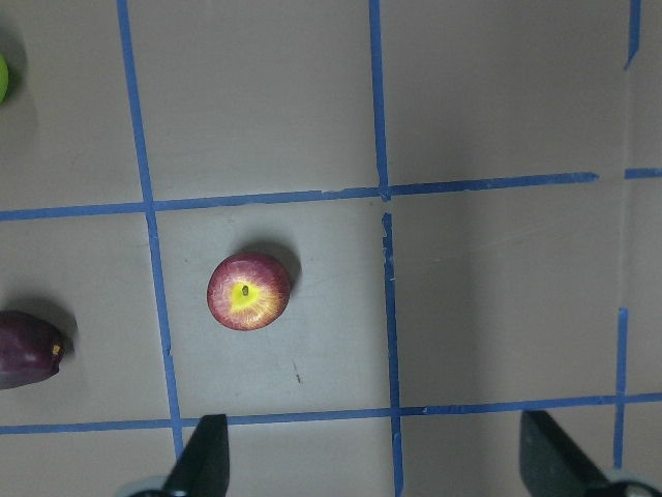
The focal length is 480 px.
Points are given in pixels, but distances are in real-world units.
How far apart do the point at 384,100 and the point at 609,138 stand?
0.222 metres

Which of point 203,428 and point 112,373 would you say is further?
point 112,373

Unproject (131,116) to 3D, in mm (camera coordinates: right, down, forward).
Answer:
(-199, -128, 468)

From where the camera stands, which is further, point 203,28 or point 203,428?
point 203,28

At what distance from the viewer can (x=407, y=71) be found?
45.6 cm

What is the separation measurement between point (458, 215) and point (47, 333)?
0.435 m

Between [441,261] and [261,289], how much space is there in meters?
0.184

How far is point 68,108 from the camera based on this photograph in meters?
0.467

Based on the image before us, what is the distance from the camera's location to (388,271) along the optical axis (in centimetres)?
49.1

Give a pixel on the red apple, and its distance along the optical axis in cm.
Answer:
[249,292], 44.0 cm

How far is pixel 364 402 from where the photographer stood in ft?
1.695

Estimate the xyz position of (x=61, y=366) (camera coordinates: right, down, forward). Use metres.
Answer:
(-0.297, 0.128, 0.518)

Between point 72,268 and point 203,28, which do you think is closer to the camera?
point 203,28

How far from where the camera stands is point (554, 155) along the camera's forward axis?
0.468 meters

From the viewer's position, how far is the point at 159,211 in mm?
485

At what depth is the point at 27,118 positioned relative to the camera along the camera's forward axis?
1.541ft

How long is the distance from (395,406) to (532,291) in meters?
0.188

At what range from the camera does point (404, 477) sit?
1.744 feet
